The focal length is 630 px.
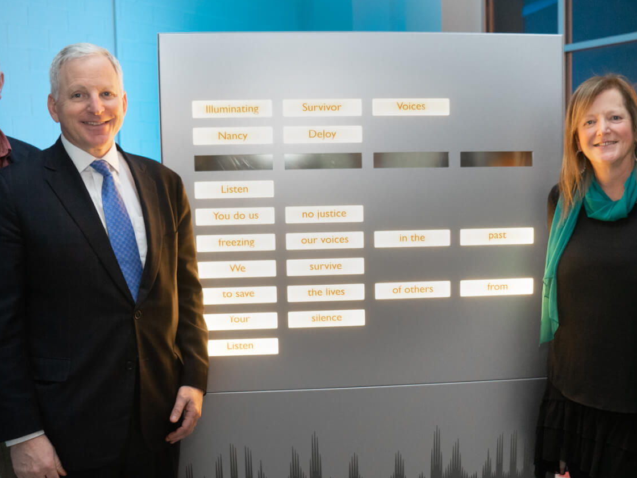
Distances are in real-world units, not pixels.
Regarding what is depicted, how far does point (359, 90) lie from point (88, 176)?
30.6 inches

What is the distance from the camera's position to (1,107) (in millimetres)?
5373

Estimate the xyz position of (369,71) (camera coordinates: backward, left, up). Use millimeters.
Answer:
(-1835, -148, 483)

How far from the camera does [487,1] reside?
20.8ft

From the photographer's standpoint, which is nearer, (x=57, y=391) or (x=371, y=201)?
(x=57, y=391)

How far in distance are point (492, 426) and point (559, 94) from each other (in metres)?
1.05

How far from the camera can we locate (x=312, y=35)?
1.83 m

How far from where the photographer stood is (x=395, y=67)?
6.03ft

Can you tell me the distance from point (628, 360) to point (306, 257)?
908 mm

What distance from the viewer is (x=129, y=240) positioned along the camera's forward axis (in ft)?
5.08

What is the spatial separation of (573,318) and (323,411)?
0.79 m

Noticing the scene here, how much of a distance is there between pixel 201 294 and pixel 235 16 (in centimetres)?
594

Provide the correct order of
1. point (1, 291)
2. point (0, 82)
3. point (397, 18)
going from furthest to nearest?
point (397, 18), point (0, 82), point (1, 291)

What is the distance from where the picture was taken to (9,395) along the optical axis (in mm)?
1433

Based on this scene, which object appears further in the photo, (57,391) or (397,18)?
(397,18)

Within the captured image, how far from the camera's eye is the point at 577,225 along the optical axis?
65.8 inches

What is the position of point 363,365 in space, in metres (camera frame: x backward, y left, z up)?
(-1.91, -0.14, -0.39)

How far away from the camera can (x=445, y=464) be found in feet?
6.42

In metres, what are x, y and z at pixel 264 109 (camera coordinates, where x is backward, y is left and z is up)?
(-1.83, 0.15, 0.37)

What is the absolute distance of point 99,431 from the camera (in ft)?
4.93

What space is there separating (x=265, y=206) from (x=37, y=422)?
2.63 ft

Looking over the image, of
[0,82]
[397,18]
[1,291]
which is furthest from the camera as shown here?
[397,18]

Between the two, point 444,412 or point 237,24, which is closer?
point 444,412
